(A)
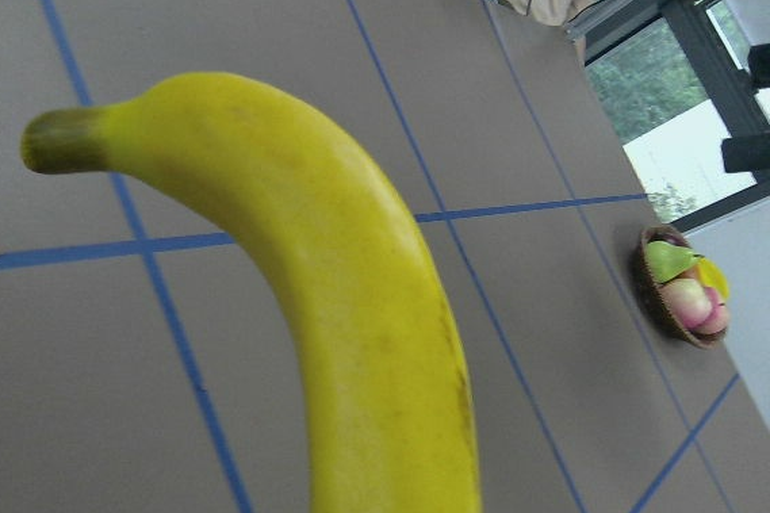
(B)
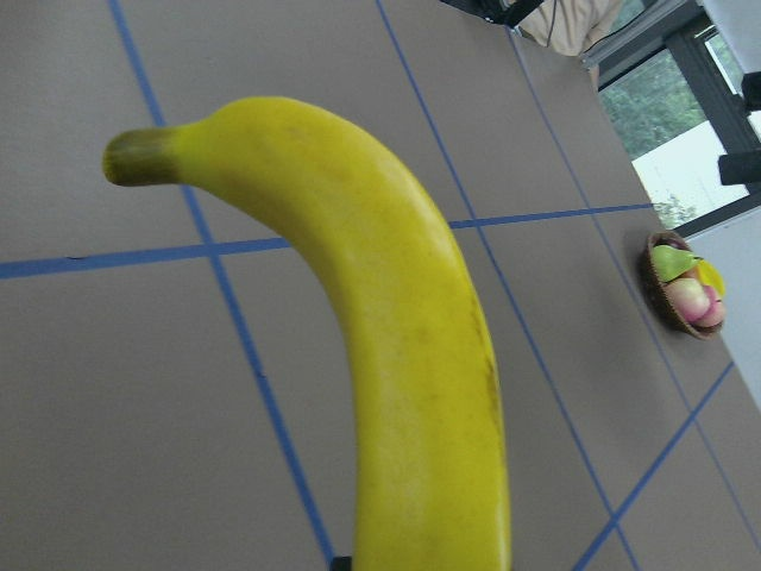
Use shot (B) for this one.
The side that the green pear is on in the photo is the right.
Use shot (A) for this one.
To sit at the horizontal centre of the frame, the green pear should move left.
